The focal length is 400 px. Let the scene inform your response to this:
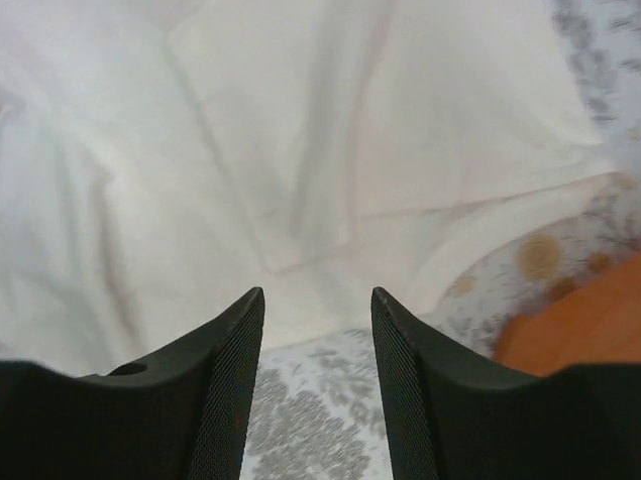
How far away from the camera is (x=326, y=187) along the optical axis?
299 millimetres

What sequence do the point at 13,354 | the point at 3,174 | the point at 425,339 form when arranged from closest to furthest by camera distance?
the point at 425,339
the point at 3,174
the point at 13,354

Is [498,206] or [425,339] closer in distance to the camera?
[425,339]

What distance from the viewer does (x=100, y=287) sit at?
0.30 meters

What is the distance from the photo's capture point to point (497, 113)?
0.30m

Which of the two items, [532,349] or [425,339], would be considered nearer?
[425,339]

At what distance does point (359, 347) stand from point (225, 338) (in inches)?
9.77

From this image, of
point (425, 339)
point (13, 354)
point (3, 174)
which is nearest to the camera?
point (425, 339)

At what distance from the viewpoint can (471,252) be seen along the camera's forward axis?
32.1 cm

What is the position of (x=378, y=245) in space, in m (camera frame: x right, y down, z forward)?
(0.045, 0.004, 0.311)

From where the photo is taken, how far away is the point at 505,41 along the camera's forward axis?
292 millimetres

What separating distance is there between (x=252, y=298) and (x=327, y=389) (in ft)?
0.74

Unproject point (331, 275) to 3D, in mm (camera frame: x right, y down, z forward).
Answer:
(9, 28, 312)

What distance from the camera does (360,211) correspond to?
0.30 meters

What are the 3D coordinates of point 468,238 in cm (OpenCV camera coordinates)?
(11.9, -0.1, 31.8)

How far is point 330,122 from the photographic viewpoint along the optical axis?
290mm

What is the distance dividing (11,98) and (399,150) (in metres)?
0.27

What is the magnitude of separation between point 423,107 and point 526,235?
13.5cm

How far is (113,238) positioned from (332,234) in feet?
0.53

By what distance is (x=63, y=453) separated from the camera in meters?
0.04

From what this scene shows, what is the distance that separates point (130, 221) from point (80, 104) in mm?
86

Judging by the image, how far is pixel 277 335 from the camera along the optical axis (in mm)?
317
